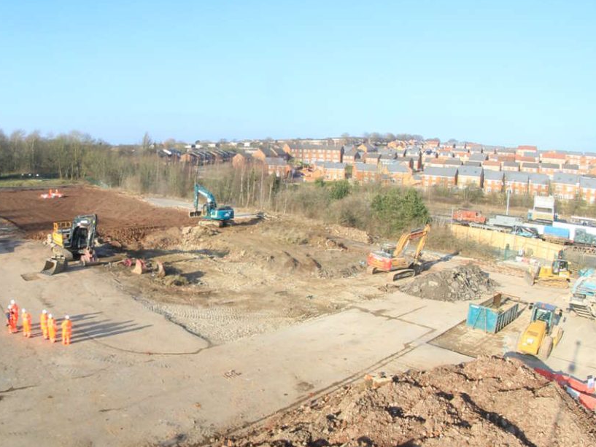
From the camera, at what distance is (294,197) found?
140 feet

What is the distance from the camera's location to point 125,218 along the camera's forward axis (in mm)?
38206

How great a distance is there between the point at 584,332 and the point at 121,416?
52.1ft

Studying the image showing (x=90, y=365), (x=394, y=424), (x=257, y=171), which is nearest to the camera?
(x=394, y=424)

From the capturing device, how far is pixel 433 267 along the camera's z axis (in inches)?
1060

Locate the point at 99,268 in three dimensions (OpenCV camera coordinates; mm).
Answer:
(-8790, 1996, 22328)

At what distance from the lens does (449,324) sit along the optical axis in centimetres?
1816

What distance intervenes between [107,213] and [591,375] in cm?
3592

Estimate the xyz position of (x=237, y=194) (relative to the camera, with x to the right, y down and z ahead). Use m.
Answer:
(-5.84, -2.81, 48.46)

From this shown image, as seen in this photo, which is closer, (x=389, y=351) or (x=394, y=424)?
(x=394, y=424)

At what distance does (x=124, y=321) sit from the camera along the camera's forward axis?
16323 millimetres

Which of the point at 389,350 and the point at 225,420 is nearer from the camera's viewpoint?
the point at 225,420

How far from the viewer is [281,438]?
9242 mm

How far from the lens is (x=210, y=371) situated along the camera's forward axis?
13.1 m

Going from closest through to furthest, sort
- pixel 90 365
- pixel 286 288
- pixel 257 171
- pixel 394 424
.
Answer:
pixel 394 424
pixel 90 365
pixel 286 288
pixel 257 171

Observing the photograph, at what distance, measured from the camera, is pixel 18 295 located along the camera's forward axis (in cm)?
1847

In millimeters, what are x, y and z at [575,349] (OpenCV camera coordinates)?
(8975, 4072, 16682)

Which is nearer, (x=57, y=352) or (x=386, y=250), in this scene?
(x=57, y=352)

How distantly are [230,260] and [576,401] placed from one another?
16920 millimetres

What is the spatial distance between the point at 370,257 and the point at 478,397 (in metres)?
13.4

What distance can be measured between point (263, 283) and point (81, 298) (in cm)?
730

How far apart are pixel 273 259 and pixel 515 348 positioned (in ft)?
38.5

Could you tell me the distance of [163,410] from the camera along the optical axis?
11004 millimetres
